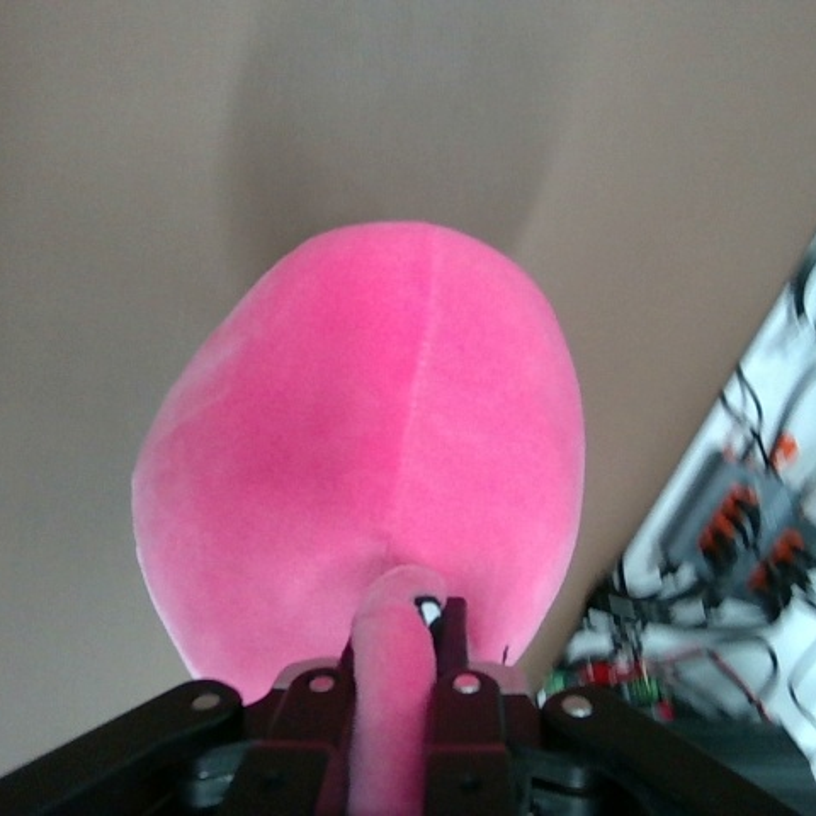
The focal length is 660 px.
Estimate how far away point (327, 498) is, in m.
0.15
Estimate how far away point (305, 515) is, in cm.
14.7
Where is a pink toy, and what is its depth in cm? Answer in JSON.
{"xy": [366, 449], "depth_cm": 15.2}
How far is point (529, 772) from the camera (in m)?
0.11
